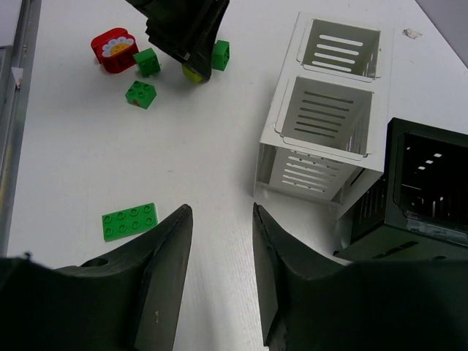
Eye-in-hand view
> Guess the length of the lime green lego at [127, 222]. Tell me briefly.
Roughly 6.5 cm.
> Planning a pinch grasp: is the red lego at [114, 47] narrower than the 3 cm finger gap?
nope
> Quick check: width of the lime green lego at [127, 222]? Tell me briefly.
About 3.2 cm.
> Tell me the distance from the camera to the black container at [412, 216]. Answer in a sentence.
That's 21.9 cm.
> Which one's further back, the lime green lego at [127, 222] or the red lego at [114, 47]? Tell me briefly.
Probably the red lego.
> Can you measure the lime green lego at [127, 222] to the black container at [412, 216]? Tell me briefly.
Around 29.4 cm.
